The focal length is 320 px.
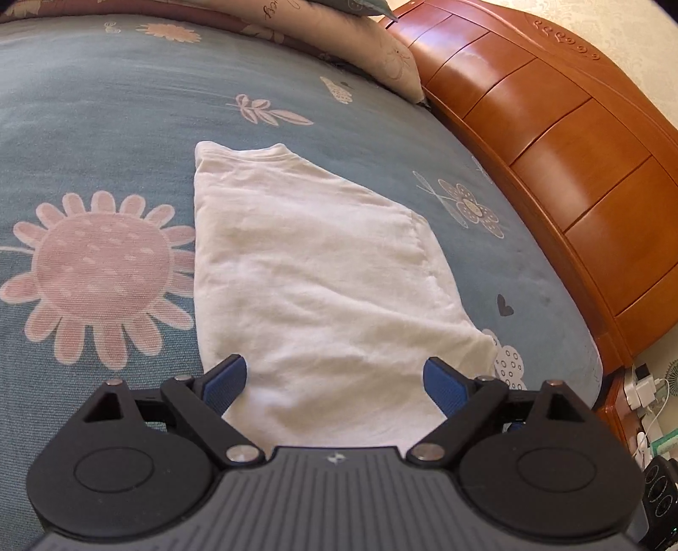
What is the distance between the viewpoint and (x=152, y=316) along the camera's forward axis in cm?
15.8

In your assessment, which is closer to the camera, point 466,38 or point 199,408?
point 199,408

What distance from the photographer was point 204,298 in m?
0.166

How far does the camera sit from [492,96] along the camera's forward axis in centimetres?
80.3

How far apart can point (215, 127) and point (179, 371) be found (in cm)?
26.5

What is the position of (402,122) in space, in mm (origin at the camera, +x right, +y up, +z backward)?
(155, 392, -670)

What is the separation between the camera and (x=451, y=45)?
904 mm

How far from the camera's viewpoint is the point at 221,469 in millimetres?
58

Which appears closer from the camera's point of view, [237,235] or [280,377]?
[280,377]

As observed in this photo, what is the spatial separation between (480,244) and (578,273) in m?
0.414

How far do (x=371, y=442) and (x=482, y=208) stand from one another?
1.877ft

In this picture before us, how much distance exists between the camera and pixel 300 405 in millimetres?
159

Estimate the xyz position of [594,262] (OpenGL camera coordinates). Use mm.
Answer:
(654, 59, -601)

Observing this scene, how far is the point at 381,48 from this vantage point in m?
0.734

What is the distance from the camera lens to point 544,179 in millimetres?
707

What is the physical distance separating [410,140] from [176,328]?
602 millimetres

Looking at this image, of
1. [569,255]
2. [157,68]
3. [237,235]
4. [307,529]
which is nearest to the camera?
[307,529]
